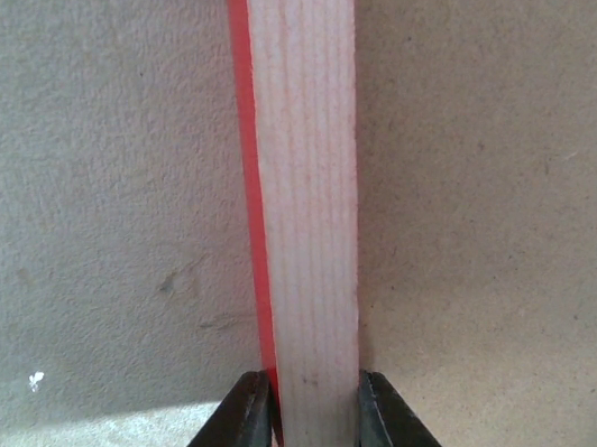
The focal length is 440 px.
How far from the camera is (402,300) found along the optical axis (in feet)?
0.30

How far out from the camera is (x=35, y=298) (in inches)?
3.18

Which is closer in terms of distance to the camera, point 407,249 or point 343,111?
point 343,111

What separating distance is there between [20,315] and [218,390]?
0.04 m

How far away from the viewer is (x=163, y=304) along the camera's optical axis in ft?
0.29

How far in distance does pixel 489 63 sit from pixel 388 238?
38mm

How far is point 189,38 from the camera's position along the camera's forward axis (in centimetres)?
7.6

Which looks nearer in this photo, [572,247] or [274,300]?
[274,300]

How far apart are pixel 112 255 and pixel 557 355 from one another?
0.357 feet

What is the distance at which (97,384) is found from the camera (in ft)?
0.29

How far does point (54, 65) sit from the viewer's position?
0.07 metres

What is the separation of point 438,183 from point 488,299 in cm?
3.2

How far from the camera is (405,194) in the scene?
0.09 meters

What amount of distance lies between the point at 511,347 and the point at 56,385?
4.00 inches

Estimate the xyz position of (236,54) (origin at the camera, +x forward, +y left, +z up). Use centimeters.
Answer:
(7.5, 1.0, 2.8)

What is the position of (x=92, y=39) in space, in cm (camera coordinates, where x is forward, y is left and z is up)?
(7.3, 3.3, 3.0)

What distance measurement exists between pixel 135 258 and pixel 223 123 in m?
0.03

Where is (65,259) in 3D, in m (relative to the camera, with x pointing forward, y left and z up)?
(0.080, 0.043, -0.007)

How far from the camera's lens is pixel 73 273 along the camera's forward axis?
0.08 m

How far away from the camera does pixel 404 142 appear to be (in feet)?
0.27
